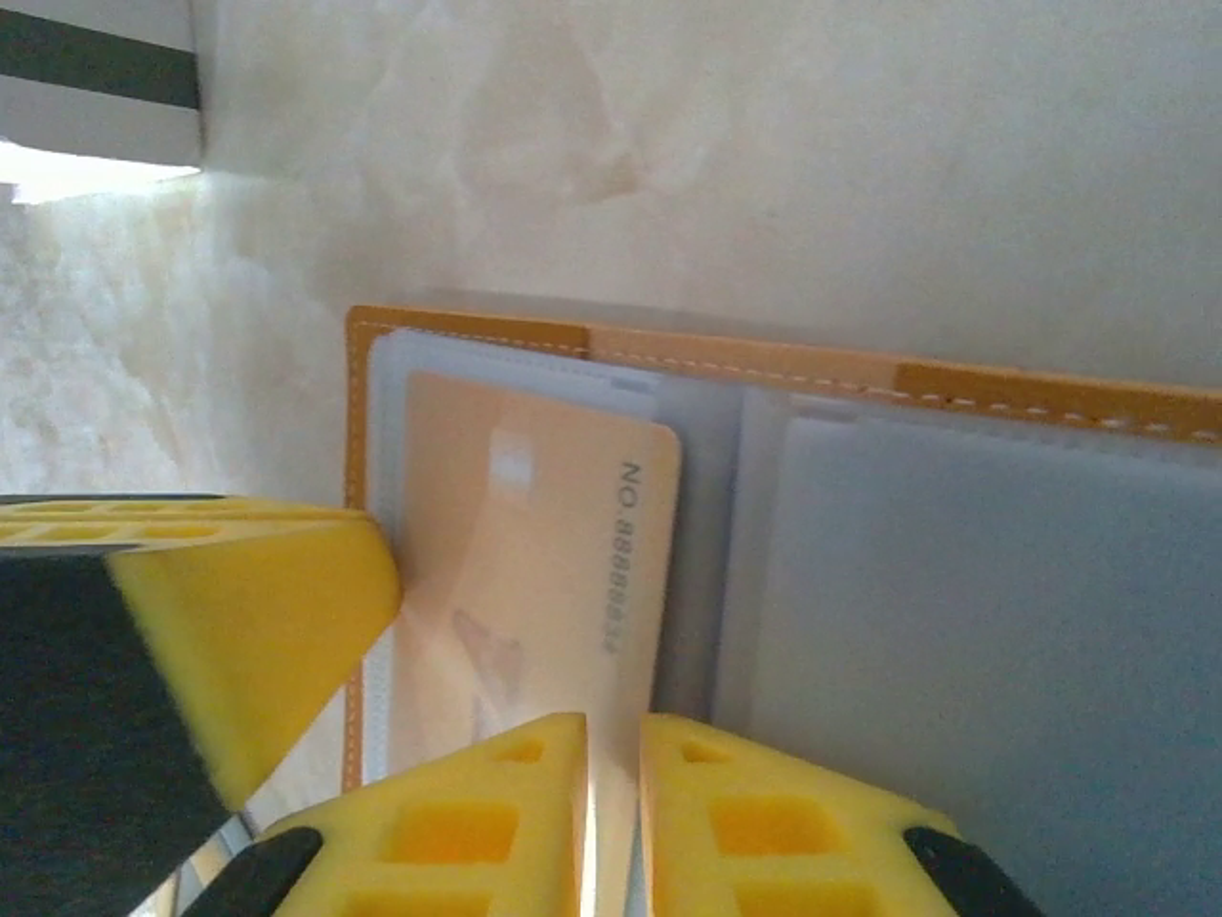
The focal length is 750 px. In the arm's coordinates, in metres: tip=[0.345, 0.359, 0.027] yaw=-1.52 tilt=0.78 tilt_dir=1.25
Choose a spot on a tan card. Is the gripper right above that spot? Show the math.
Tan card: pixel (537, 497)
Where the gripper would land: (684, 709)
Error right in the image ≈ -0.021 m
Error up in the image ≈ 0.027 m
Image right, in the arm's axes = (cos(yaw), sin(yaw)) = (cos(-1.52), sin(-1.52)) = (0.051, -0.999)
Image up, in the arm's axes = (-sin(yaw), cos(yaw)) = (0.999, 0.051)
Move = error right * image right + error up * image up = -0.021 * (0.051, -0.999) + 0.027 * (0.999, 0.051) = (0.026, 0.022) m
New position = tip + move = (0.345, 0.359) + (0.026, 0.022) = (0.371, 0.381) m
Distance to move = sqrt(0.026^2 + 0.022^2) = 0.034 m
Lined up (within 0.02 m)? 0.034 >= 0.02, so no
